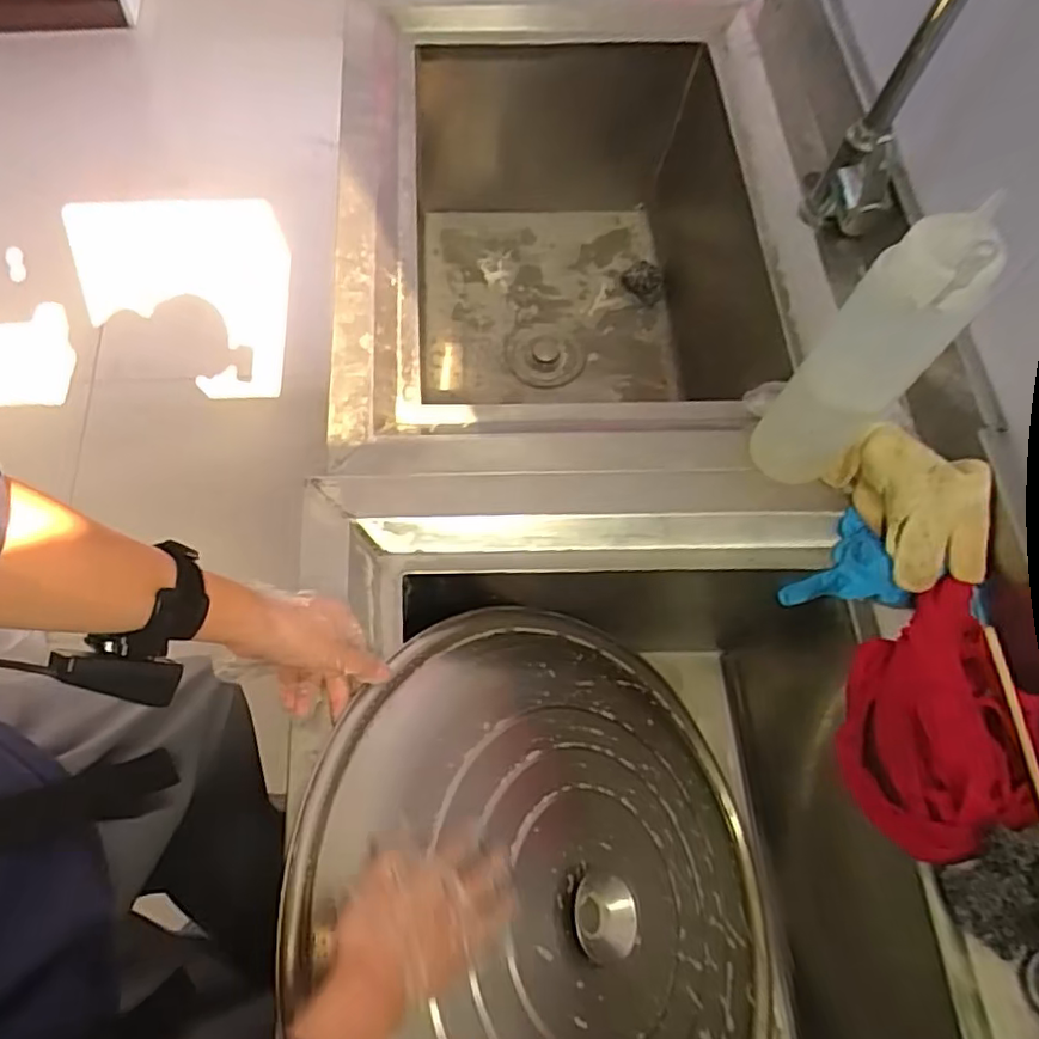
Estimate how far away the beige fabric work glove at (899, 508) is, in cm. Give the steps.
Edges: (908, 432), (908, 594)
True size ≈ 13.0 cm
Size in the image = 594 − 432 = 162 px
Focal length ≈ 720 px
Depth = focal length × true size ÷ size in the image = 720 × 13.0 ÷ 162 = 57.8 cm
